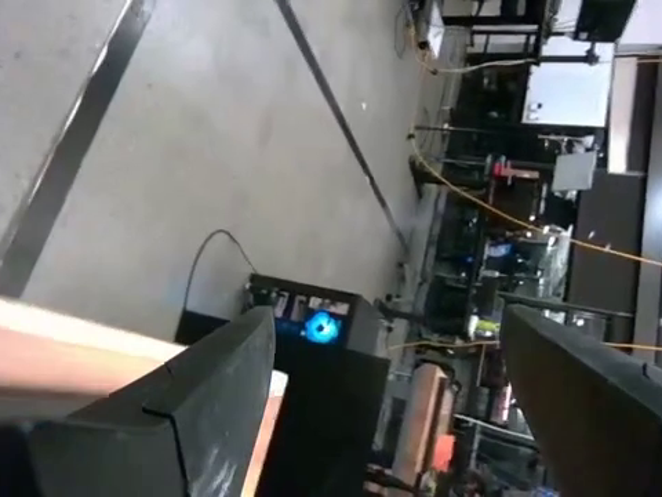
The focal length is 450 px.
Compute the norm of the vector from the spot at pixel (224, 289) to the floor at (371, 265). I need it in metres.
The distance of the spot at pixel (224, 289) from the floor at (371, 265) is about 1.77m.

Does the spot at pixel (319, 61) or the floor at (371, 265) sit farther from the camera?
Between the spot at pixel (319, 61) and the floor at (371, 265), the object deeper in the scene is the floor at (371, 265).

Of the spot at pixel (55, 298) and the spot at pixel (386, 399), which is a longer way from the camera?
Comparing the spot at pixel (386, 399) and the spot at pixel (55, 298), the more distant object is the spot at pixel (386, 399).

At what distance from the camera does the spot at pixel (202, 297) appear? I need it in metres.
From the viewpoint of this photo, the spot at pixel (202, 297) is 1.61m away.

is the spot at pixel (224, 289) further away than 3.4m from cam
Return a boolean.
false

